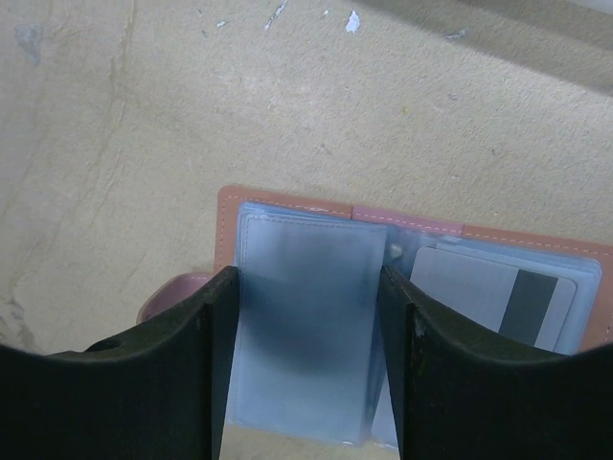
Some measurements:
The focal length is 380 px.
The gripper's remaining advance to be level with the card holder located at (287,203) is 1 in.
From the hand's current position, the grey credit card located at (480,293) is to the right.
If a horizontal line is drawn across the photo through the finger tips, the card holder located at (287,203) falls above it.
